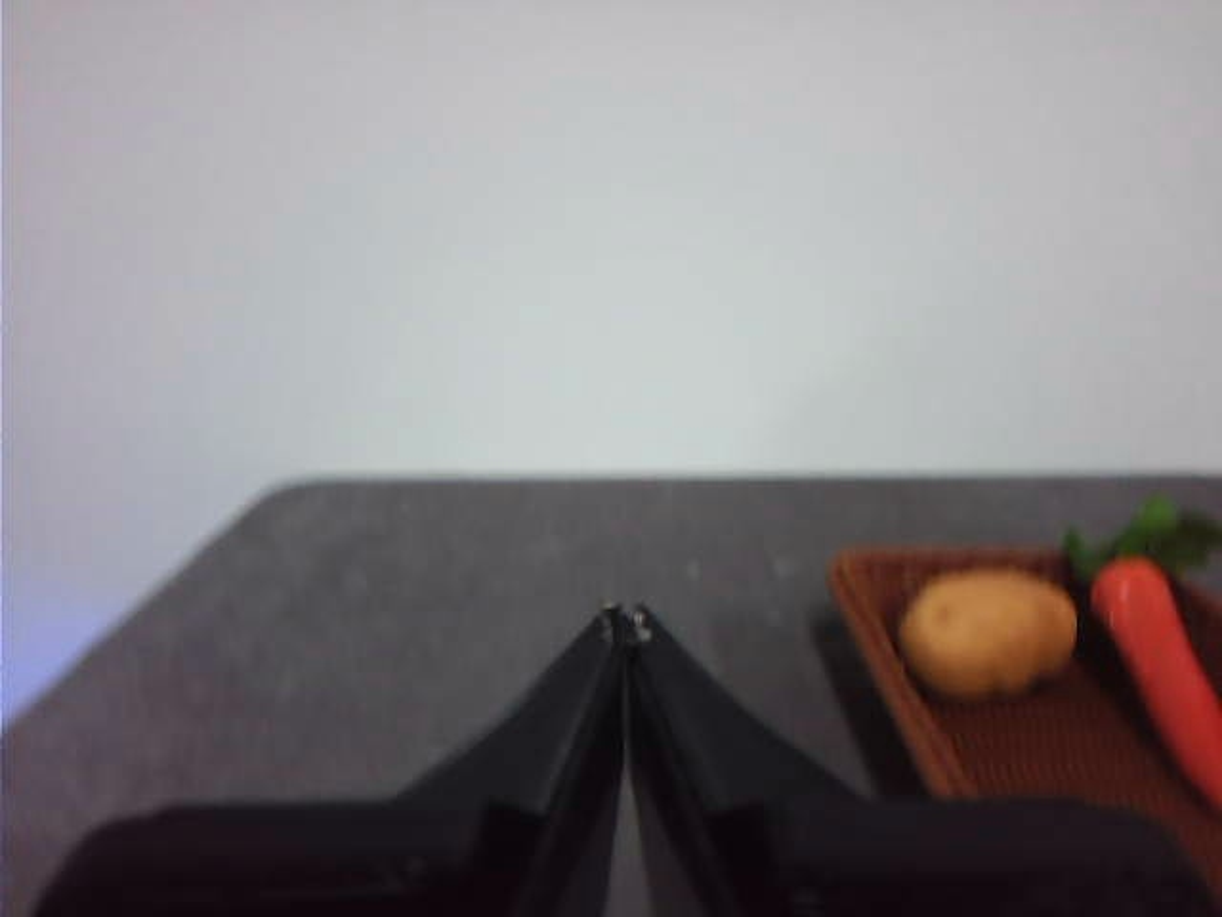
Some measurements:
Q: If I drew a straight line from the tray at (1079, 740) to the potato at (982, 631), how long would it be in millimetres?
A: 68
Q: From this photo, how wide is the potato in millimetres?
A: 90
